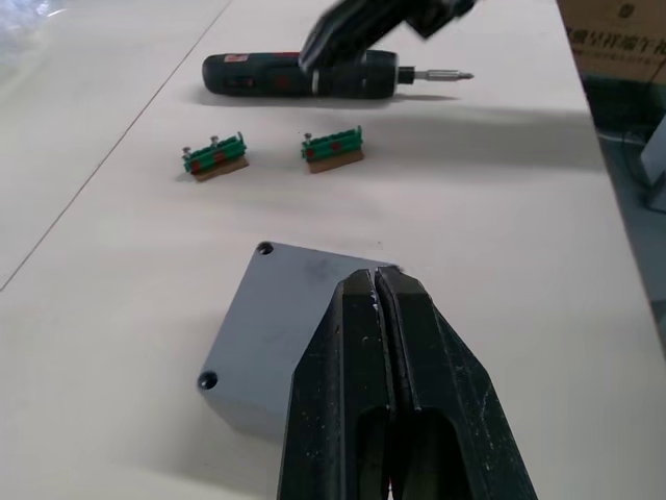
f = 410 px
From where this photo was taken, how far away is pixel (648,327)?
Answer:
Somewhere near 23.3 centimetres.
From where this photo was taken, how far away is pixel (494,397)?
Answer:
Somewhere near 6.1 centimetres.
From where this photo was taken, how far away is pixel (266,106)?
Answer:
Somewhere near 36.9 centimetres.
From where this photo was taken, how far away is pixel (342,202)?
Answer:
Somewhere near 29.6 centimetres.
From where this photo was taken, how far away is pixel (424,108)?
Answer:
Somewhere near 35.5 centimetres.
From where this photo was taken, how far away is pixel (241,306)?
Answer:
Somewhere near 18.2 centimetres.
